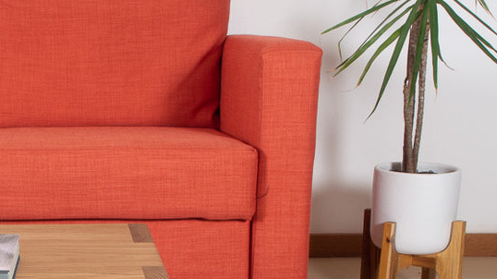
Query: For a two-finger grasp, how wide is the white ceramic planter at pixel x=417, y=205?
Result: 0.6 feet
Query: Looking at this photo, what's the depth of the white ceramic planter at pixel x=417, y=205?
Result: 9.4 feet
